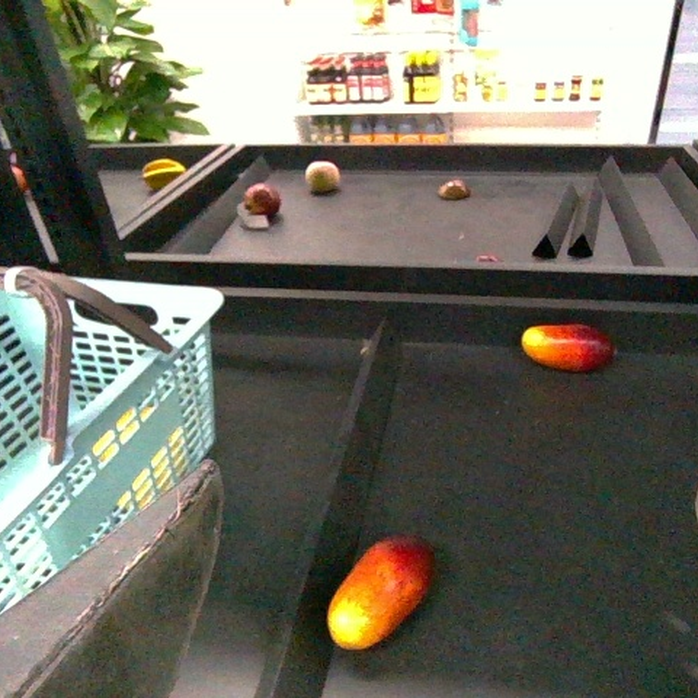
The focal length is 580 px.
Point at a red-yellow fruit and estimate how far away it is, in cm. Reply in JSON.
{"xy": [387, 582], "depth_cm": 49.7}
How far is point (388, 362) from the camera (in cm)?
80.6
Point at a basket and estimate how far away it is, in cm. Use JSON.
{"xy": [67, 479], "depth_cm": 43.3}
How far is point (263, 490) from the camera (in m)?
0.637
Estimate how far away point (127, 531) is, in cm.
7.6
